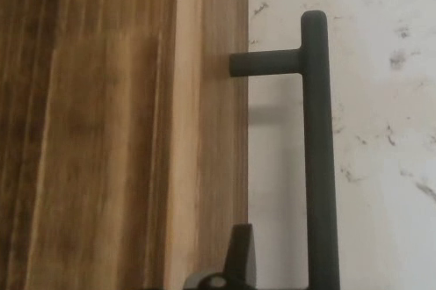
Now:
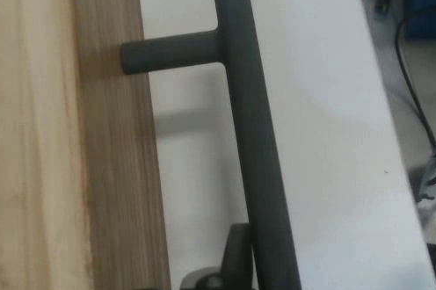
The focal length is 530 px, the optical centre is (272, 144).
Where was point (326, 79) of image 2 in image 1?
out of view
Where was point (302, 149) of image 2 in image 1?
out of view
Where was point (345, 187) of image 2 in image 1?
out of view
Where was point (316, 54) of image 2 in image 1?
out of view
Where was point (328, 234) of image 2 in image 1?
out of view
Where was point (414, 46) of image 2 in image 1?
out of view
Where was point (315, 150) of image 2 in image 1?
out of view
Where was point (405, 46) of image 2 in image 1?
out of view
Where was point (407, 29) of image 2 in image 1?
out of view
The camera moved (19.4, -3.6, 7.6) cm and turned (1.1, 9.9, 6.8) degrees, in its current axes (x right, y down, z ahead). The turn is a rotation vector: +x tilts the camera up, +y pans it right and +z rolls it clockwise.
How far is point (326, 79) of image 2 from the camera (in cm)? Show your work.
Match in image 1: out of view, so can't triangulate
Estimated depth ≈ 28.3 cm
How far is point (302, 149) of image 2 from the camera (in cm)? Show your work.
Match in image 1: out of view, so can't triangulate
Estimated depth ≈ 27.1 cm
